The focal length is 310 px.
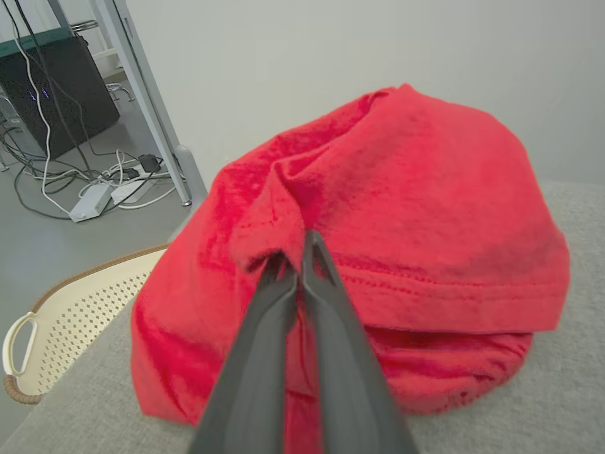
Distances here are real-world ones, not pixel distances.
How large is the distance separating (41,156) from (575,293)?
5.989 feet

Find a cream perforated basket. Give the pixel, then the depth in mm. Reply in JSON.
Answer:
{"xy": [76, 308], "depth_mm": 578}

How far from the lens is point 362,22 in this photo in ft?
1.448

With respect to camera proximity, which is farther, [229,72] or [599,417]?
[229,72]

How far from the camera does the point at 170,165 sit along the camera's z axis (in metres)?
0.826

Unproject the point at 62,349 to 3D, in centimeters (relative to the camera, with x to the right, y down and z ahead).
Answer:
(-42.4, 21.6, 54.2)

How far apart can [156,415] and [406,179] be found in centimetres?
14.8

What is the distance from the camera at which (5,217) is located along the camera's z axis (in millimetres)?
1074

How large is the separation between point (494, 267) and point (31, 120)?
5.745 feet

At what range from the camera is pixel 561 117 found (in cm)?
42.6

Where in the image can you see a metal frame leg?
(144, 103)

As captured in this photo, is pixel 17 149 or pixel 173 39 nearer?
pixel 173 39

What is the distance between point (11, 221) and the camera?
1.047 meters

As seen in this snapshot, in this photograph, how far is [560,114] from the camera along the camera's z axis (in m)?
0.424

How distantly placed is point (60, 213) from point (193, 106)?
0.733 meters

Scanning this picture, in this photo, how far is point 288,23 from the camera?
1.558ft

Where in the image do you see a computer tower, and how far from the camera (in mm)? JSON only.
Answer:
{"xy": [50, 81], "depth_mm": 1288}

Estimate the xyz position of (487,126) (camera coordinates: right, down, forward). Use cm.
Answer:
(7.9, -4.3, 12.9)

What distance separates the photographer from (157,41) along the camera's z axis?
1.867 feet

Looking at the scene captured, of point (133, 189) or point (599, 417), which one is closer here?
point (599, 417)
